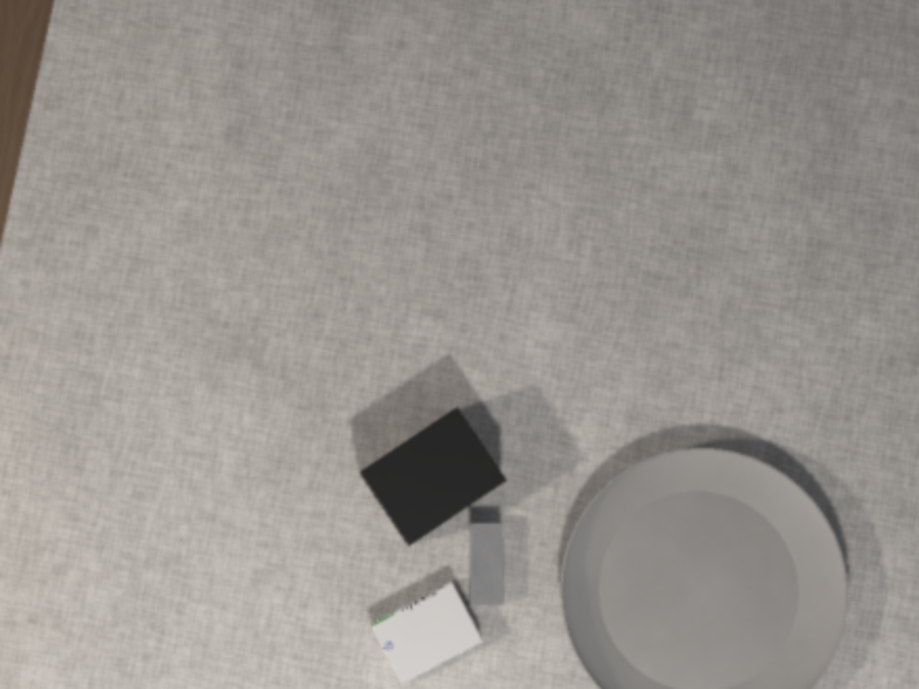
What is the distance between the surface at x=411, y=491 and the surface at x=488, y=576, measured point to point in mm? 90
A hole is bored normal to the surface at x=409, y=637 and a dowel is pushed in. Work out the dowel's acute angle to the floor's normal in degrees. 0
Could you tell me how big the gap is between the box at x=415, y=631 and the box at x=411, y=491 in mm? 39
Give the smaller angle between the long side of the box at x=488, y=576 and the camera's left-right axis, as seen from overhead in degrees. 90
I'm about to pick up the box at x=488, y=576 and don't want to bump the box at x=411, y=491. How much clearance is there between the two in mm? 11
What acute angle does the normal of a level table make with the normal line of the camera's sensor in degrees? 10
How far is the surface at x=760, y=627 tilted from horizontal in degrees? 0
